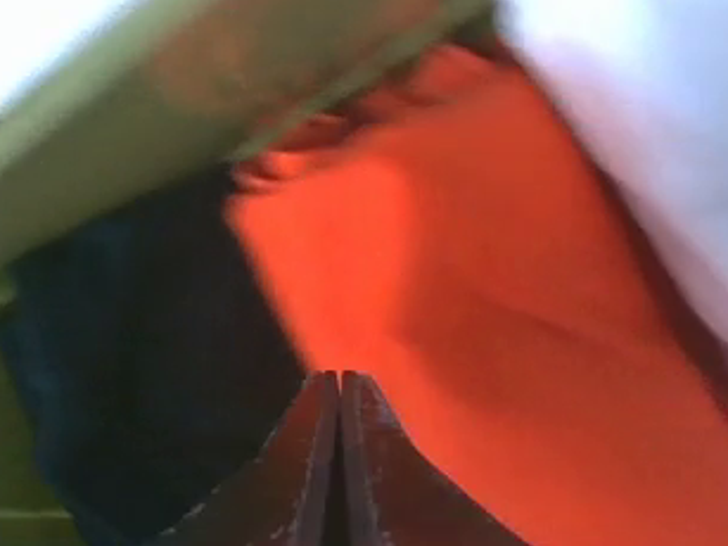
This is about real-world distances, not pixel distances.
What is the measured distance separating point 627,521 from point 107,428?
4.82 inches

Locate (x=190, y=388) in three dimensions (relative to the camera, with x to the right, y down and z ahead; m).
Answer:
(-0.043, 0.029, 0.229)

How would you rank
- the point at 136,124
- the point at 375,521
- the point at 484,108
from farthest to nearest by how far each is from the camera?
1. the point at 484,108
2. the point at 136,124
3. the point at 375,521

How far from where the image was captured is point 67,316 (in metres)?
0.216

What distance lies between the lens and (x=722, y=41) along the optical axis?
0.582ft

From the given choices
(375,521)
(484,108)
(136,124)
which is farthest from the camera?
(484,108)

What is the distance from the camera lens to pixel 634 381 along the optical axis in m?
0.210

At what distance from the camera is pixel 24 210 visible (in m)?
0.181

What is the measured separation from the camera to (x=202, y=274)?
228mm

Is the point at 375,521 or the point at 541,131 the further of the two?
the point at 541,131

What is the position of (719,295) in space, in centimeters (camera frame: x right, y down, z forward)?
(7.5, 0.5, 19.7)

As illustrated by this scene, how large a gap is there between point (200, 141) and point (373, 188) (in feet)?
0.128

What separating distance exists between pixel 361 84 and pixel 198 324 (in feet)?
0.232

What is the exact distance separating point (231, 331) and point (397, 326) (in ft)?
0.161

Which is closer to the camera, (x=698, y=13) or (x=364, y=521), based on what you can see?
(x=364, y=521)

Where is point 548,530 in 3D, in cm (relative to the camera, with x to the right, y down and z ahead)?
(4.1, 5.7, 20.3)

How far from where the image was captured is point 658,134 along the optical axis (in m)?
0.189

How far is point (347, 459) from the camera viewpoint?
106 millimetres

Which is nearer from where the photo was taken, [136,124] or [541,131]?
[136,124]

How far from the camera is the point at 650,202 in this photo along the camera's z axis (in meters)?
0.197

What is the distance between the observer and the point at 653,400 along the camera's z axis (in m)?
0.210

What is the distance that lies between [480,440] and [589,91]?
78mm

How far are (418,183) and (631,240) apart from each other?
0.052 meters
